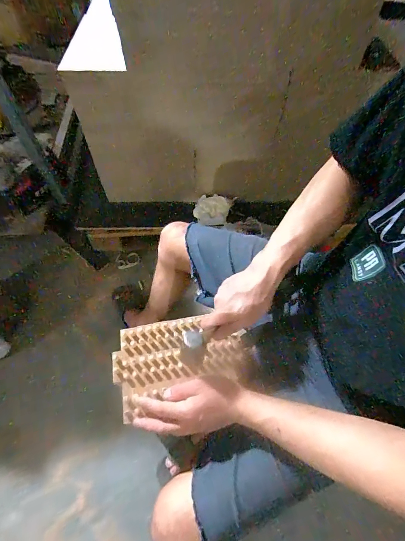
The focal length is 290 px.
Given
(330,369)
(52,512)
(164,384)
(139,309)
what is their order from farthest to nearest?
(139,309), (52,512), (164,384), (330,369)

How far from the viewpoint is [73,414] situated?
944mm

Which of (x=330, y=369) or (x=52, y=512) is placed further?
(x=52, y=512)

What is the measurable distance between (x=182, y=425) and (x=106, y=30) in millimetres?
1245

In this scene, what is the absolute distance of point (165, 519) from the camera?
0.432 m

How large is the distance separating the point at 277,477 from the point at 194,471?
4.91 inches

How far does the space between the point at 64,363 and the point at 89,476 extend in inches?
13.86

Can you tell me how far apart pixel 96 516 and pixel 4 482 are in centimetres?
27.5

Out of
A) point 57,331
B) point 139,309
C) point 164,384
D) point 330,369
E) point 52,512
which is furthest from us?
point 139,309

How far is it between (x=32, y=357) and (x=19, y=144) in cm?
72.5

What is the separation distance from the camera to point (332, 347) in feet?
1.397

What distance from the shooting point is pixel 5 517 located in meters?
0.802

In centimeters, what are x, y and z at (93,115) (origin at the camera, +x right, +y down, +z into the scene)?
(-34.5, -49.1, 87.9)

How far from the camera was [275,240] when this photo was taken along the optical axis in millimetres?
441

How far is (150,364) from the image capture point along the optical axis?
1.620 ft

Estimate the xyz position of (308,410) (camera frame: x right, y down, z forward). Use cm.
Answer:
(13.8, 18.3, 38.4)

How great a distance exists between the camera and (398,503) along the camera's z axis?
27.6cm

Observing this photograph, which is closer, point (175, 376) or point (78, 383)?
point (175, 376)

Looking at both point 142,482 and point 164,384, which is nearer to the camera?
point 164,384

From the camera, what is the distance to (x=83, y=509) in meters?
0.824

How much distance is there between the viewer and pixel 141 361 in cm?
49.6

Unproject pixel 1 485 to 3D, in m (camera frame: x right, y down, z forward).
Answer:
(-0.565, 0.599, 0.821)

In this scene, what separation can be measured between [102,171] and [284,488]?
1076 mm
